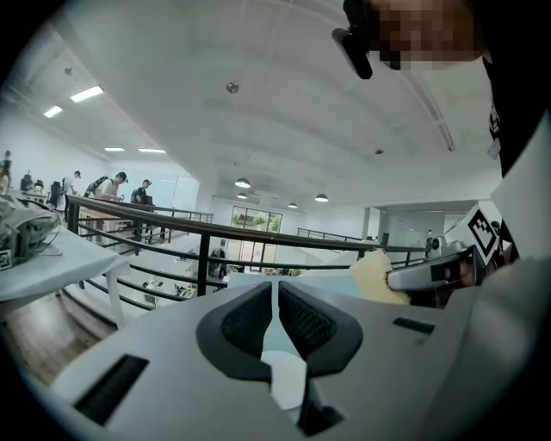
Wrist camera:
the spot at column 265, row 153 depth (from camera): 438.4 centimeters.
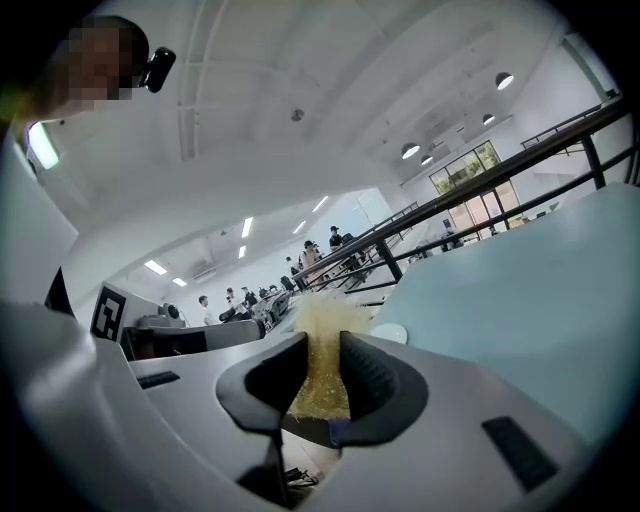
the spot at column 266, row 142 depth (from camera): 255.6 centimeters.
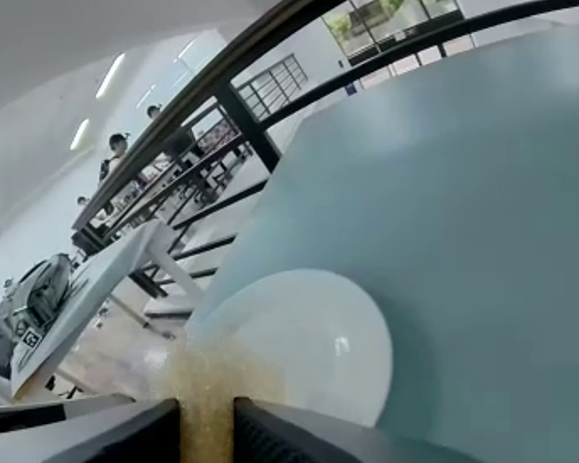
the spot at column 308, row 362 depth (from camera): 14.8 centimeters.
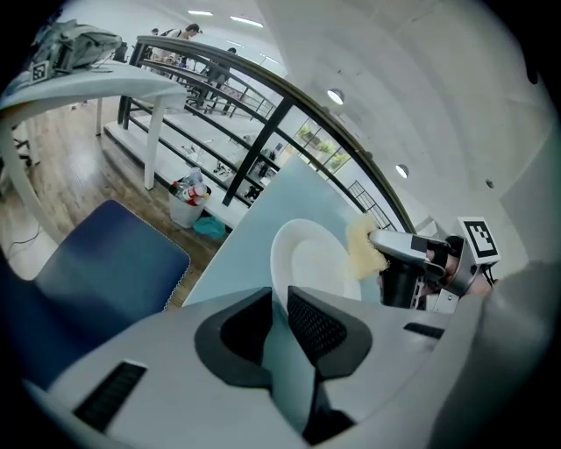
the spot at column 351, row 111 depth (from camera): 398.9 centimeters.
